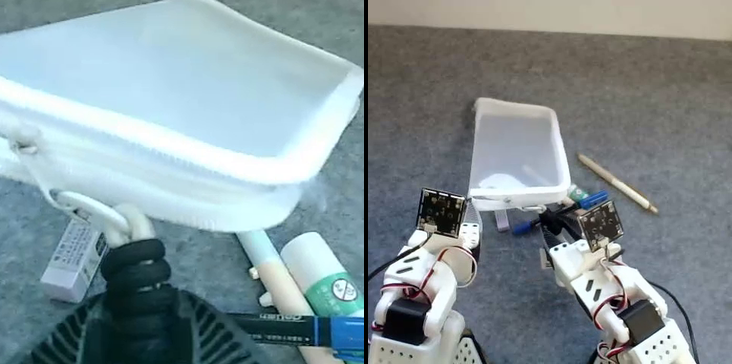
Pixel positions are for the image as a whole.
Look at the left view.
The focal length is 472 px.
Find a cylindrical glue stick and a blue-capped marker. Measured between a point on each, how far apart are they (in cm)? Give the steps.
Cylindrical glue stick: pixel (331, 282), depth ≈ 18.5 cm
Blue-capped marker: pixel (346, 334), depth ≈ 16.3 cm
Gap in the image plane ≈ 1.5 cm
Depth gap = 18.5 − 16.3 = 2.2 cm
Distance = √(gap in the image plane² + depth gap²) = √(1.5² + 2.2²) = 2.7 cm
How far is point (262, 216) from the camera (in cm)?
13.3
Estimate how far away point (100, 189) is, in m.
0.141
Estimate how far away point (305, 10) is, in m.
0.332
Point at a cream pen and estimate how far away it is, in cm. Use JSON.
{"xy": [273, 273], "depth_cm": 19.7}
